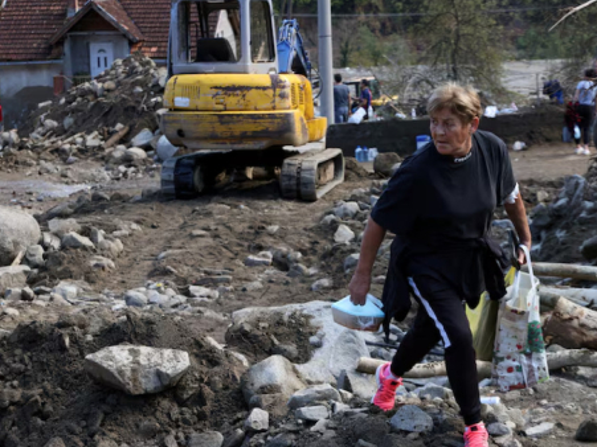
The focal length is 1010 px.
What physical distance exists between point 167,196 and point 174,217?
5.12ft

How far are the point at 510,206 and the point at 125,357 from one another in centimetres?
232

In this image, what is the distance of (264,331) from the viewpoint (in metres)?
6.69

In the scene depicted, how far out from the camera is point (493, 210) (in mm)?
4466

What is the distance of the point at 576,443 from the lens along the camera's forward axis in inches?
185

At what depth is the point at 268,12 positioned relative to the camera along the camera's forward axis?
14071mm

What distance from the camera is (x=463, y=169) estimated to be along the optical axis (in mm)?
4361

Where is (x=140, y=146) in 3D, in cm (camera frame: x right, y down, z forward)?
(-351, -173, 2244)

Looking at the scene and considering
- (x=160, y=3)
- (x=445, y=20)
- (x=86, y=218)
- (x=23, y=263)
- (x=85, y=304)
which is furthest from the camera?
(x=160, y=3)

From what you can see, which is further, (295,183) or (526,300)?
(295,183)

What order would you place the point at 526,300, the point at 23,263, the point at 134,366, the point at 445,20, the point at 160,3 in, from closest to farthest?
the point at 526,300
the point at 134,366
the point at 23,263
the point at 445,20
the point at 160,3

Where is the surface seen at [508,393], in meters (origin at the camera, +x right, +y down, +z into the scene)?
(1.13, 0.92, 5.53)

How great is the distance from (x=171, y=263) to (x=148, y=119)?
13.9m

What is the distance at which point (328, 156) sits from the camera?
1483 cm

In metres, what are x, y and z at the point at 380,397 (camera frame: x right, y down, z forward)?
(0.39, 0.84, 4.90)

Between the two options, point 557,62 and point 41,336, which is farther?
point 557,62

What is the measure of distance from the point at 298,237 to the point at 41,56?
3018cm

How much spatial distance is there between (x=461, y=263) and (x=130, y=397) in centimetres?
224

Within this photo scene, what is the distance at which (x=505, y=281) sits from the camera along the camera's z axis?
462cm

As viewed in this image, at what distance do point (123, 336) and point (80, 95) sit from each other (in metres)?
21.2

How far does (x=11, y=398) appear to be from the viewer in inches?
230

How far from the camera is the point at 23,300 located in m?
8.75

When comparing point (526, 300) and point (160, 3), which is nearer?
point (526, 300)
